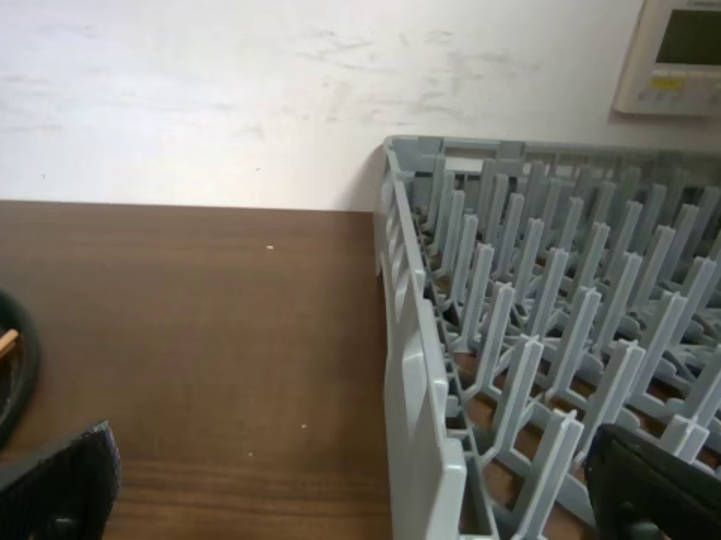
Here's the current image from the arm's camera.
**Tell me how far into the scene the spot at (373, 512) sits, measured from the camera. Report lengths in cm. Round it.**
approx. 27 centimeters

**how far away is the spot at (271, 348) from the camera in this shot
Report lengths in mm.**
approx. 380 millimeters

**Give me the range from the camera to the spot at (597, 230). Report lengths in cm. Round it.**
approx. 41 centimeters

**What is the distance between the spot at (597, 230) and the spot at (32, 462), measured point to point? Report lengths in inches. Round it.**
approx. 17 inches

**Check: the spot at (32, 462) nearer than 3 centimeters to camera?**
no

